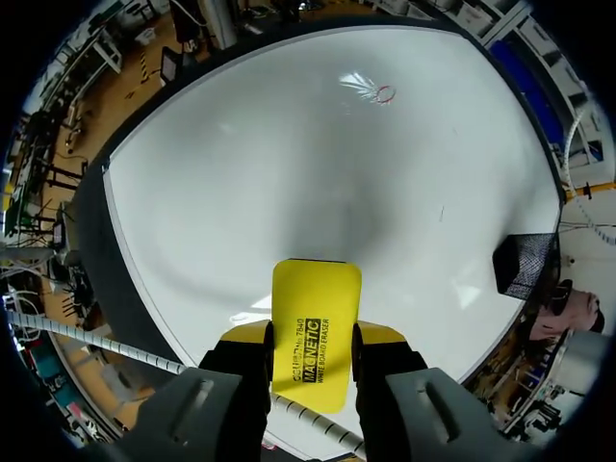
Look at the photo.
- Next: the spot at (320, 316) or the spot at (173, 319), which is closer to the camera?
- the spot at (320, 316)
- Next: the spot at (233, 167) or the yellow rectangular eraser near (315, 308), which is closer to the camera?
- the yellow rectangular eraser near (315, 308)
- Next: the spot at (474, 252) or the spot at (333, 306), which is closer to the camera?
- the spot at (333, 306)
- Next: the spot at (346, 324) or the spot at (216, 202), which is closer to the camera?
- the spot at (346, 324)
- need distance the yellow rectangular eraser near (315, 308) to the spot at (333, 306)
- around 0.009 meters
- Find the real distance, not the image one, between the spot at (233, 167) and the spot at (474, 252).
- around 0.298 meters
